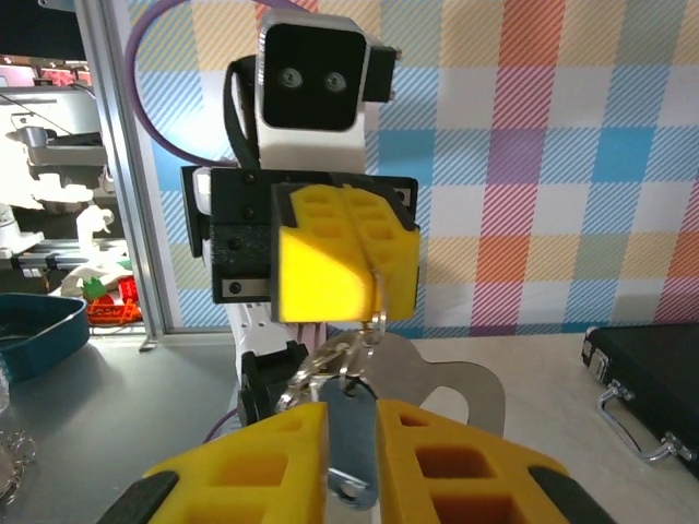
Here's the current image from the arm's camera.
Depth ordering question: the spot at pixel (271, 52) in front of the spot at pixel (147, 290) relative to the camera? (yes/no)
yes
What's the spatial distance between the spot at pixel (147, 290) and the spot at pixel (271, 52)?
About 64.6 centimeters.
How much distance separates the camera from the spot at pixel (664, 222)?
Maybe 73.1 centimeters.
Which one is closer to the lens, the spot at pixel (355, 304) or the spot at pixel (214, 141), in this image?
The spot at pixel (355, 304) sits closer.
What distance separates the spot at pixel (676, 233) from the camera?
Estimated at 73.9 centimeters.
Checking: how far is the spot at pixel (661, 180) from my camera right now?
About 70.3 centimeters.
I'd like to know the distance between the spot at pixel (661, 180) and the spot at pixel (214, 141).
72.6 centimeters
